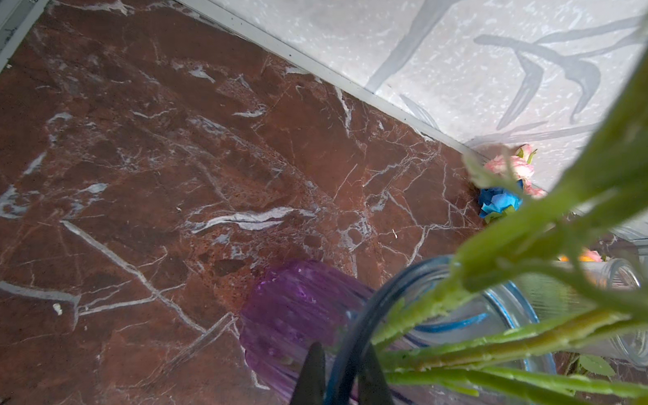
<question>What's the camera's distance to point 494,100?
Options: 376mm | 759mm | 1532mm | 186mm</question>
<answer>376mm</answer>
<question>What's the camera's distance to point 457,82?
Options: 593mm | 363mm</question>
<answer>363mm</answer>
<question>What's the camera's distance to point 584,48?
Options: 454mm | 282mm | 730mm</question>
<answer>282mm</answer>
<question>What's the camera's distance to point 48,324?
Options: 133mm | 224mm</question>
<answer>224mm</answer>
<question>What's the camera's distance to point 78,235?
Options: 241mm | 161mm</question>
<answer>241mm</answer>
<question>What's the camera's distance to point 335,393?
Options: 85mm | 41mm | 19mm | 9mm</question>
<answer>85mm</answer>
